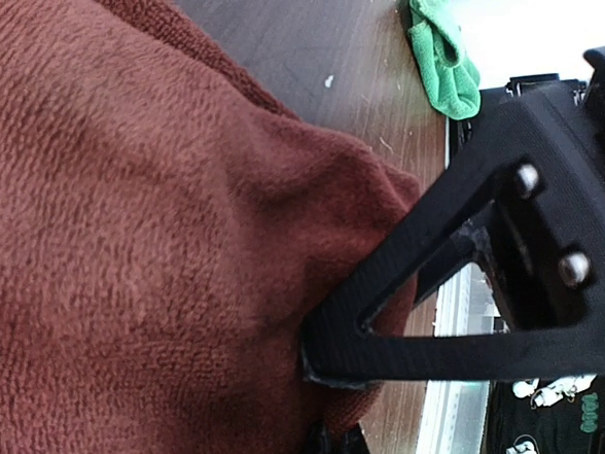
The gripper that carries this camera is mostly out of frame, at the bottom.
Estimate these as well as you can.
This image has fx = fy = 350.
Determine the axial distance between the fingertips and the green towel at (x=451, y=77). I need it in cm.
roughly 23.2 centimeters
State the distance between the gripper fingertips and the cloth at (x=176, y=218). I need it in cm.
roughly 7.6 centimeters
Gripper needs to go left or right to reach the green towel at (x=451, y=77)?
right
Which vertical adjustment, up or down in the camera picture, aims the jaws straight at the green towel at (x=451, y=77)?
up
